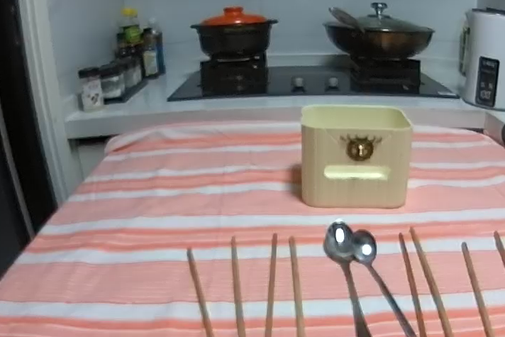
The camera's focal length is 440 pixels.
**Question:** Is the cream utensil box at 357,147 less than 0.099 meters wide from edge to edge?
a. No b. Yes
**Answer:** a.

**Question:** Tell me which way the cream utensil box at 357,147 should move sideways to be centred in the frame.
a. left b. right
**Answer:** a.

